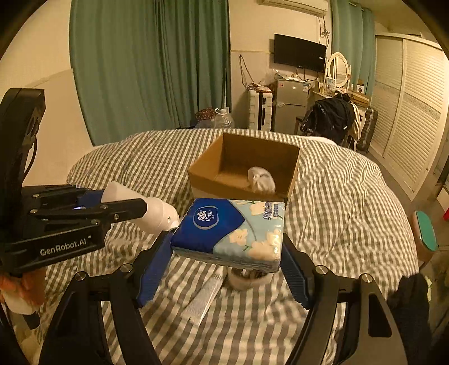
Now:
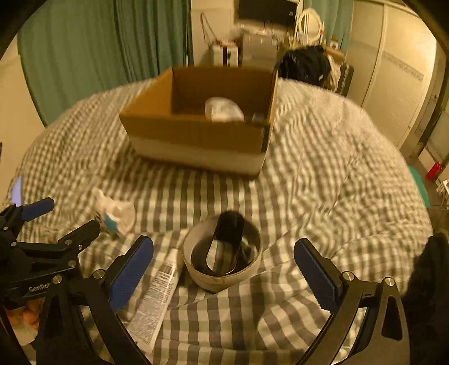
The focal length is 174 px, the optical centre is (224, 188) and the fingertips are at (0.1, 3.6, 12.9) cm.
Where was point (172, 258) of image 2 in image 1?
[219, 271]
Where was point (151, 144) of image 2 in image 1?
[207, 195]
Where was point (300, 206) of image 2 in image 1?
[304, 248]
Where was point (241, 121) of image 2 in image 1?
[272, 192]
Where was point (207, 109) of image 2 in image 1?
[249, 176]
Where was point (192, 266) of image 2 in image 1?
[231, 274]
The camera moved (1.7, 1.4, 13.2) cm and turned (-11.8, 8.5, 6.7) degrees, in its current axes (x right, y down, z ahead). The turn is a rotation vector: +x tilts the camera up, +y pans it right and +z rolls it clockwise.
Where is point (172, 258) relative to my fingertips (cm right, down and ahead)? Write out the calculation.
Same point in image 1: (219, 271)
Lens distortion: too large to triangulate
Depth ≈ 16.5 cm
Right of the camera ≈ -5.4 cm
Down from the camera ≈ 7.3 cm
Offset = (right, down, depth) - fingertips = (-5.4, 7.3, 16.5) - (0.1, 3.6, 12.9) = (-5.5, 3.7, 3.6) cm
Between the fingers? no
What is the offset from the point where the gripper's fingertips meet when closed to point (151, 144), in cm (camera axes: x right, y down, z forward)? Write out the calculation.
Same point in image 1: (207, 195)
Lens distortion: too large to triangulate
Depth ≈ 24.0 cm
Right of the camera ≈ -11.0 cm
Down from the camera ≈ -6.7 cm
Offset = (right, down, depth) - fingertips = (-11.0, -6.7, 24.0) - (0.1, 3.6, 12.9) = (-11.1, -10.3, 11.1) cm
Between the fingers? no
